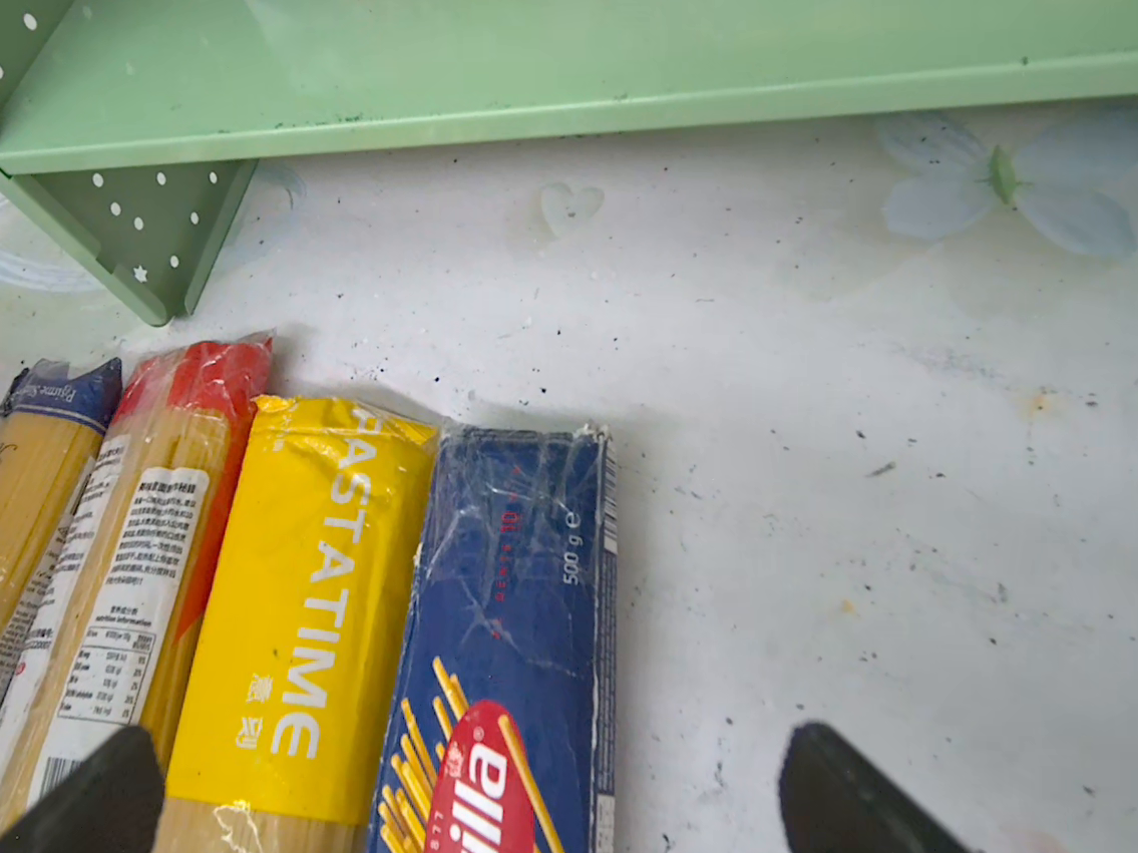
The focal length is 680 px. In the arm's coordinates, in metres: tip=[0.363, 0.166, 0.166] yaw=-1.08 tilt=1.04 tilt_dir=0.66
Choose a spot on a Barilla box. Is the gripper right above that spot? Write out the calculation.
Barilla box: at (492, 825)
Where the gripper would land: (577, 790)
Gap right in the image ≈ -0.024 m
Gap up in the image ≈ -0.007 m
Image right, in the arm's axes = (cos(yaw), sin(yaw)) = (cos(-1.08), sin(-1.08)) = (0.471, -0.882)
Image up, in the arm's axes = (-sin(yaw), cos(yaw)) = (0.882, 0.471)
Move = gap right × image right + gap up × image up = -0.024 × (0.471, -0.882) + (-0.007) × (0.882, 0.471) = (-0.017, 0.018) m
Goal = tip + move = (0.363, 0.166) + (-0.017, 0.018) = (0.346, 0.184) m
Length of the move = √((-0.017)² + 0.018²) = 0.025 m
Lined up (within 0.02 m)? 0.025 ≥ 0.02, so no
